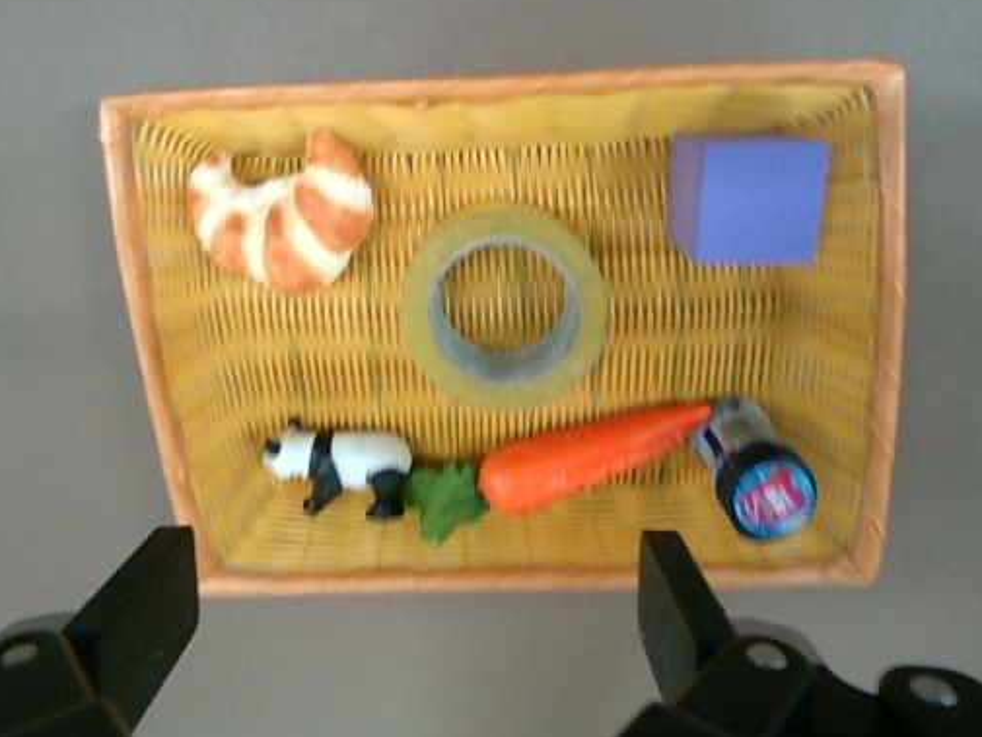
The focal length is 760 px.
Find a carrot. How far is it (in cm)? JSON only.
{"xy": [596, 459], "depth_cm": 44.1}
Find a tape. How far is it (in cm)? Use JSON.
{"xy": [502, 304], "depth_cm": 45.1}
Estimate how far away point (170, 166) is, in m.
0.404
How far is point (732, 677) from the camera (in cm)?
10.0
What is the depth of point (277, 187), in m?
0.407
